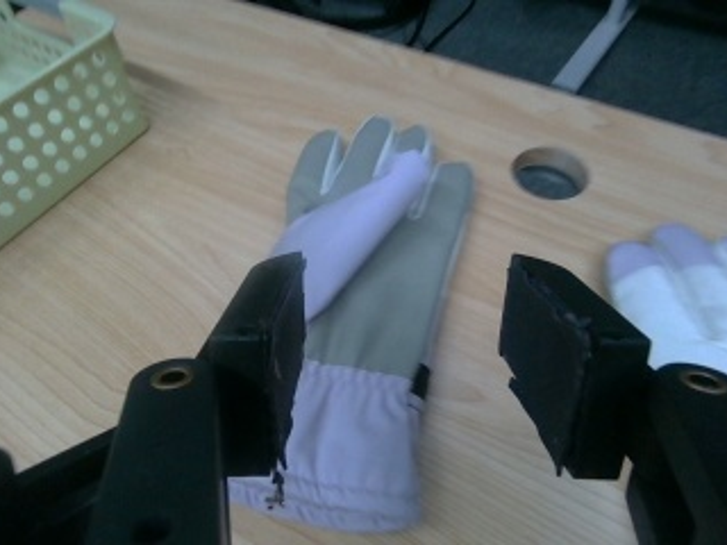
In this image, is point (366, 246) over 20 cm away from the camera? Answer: yes
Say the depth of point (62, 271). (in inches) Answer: 12.1 in
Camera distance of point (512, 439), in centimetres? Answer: 23.4 cm
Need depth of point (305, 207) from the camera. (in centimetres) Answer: 29.3 cm
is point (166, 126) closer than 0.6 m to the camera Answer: yes
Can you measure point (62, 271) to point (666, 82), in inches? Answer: 59.4 in
